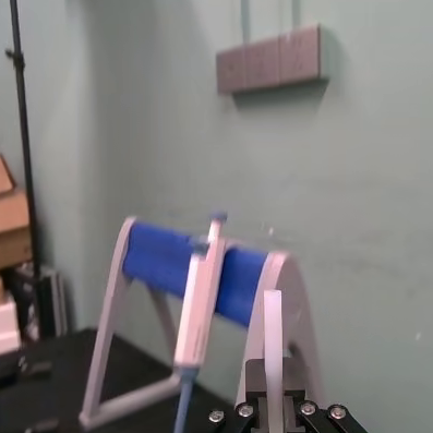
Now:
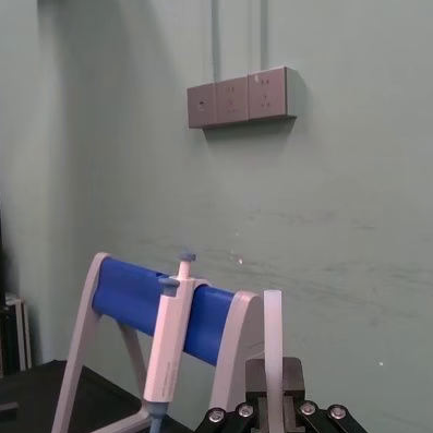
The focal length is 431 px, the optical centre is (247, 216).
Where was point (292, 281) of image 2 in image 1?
[325, 250]
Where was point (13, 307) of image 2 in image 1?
[49, 278]
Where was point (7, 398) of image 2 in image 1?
[41, 359]
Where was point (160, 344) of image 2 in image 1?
[191, 307]
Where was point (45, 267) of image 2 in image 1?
[78, 239]
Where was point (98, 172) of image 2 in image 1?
[127, 143]
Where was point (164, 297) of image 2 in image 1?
[194, 259]
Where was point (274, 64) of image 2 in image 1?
[307, 23]
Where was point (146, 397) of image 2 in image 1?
[177, 360]
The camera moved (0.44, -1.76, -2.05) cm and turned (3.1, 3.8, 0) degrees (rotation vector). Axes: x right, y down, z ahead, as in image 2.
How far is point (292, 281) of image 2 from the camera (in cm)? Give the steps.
In image 1: (325, 250)
Lens distortion: small
Corrected for the turn = (325, 250) rotated by (-3.1, -3.8, 0) degrees = (296, 273)
Disparity in y = 273 - 281 = -8 px, too small to triangulate
Estimated depth ~ 82.5 cm
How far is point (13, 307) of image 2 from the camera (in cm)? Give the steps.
In image 1: (49, 278)
Lens distortion: small
Corrected for the turn = (49, 278) rotated by (-3.1, -3.8, 0) degrees = (11, 305)
Disparity in x = 11 - 13 = -2 px, too small to triangulate
Estimated depth ~ 154.8 cm
